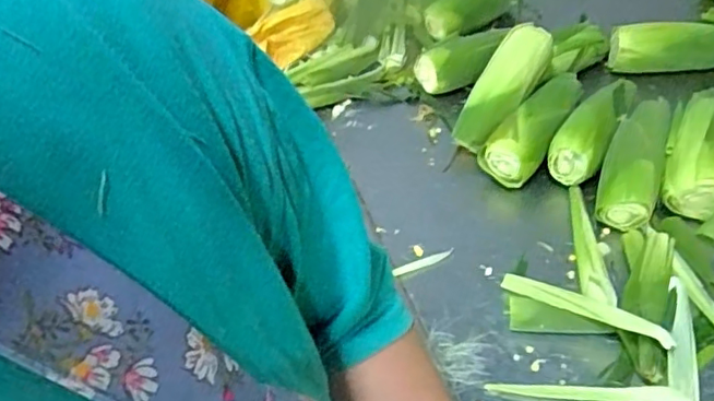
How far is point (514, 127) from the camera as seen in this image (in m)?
0.856

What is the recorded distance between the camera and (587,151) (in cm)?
75.9

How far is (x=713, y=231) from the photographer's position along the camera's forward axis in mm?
689

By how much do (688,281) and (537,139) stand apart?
0.922 ft

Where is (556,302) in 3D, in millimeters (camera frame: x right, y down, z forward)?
(207, 104, 641)

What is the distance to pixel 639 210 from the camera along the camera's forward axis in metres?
0.691

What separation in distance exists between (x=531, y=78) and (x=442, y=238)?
0.808ft

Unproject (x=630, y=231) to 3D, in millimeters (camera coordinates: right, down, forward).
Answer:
(316, 35, 707)

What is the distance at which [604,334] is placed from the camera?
610 millimetres

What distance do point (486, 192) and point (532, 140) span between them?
0.305ft

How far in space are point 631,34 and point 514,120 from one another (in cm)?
23.8

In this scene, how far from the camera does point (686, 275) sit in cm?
64.7

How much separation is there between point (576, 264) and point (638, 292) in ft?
0.276

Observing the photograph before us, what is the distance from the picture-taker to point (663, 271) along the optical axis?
63.6 centimetres

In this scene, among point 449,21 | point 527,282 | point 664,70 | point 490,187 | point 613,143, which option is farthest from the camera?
point 449,21

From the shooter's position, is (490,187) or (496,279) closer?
(496,279)

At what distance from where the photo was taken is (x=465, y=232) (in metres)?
0.862

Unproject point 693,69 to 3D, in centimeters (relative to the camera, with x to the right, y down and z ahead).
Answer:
(50.4, -19.5, 91.0)

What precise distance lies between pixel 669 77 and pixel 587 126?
0.244 meters

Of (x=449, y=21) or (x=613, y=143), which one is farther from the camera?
(x=449, y=21)

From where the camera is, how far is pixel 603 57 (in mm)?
941

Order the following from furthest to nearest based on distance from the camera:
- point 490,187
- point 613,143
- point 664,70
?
point 664,70 > point 490,187 > point 613,143

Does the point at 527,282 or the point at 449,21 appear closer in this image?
the point at 527,282
